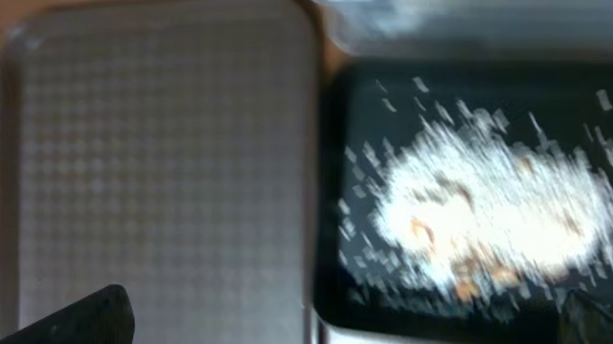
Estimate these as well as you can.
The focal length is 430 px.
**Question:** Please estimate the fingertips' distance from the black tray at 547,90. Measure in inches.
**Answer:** about 10.4 inches

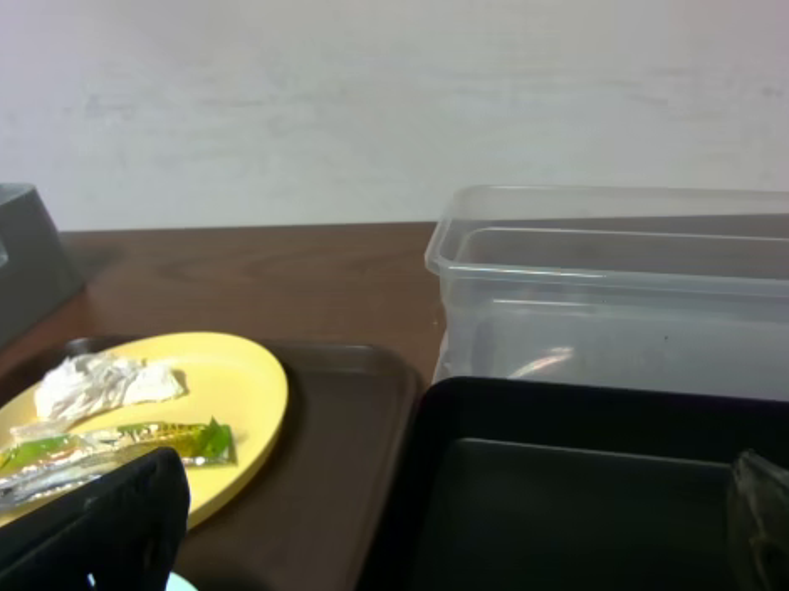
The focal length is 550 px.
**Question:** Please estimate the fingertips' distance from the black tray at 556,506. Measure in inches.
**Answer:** about 8.2 inches

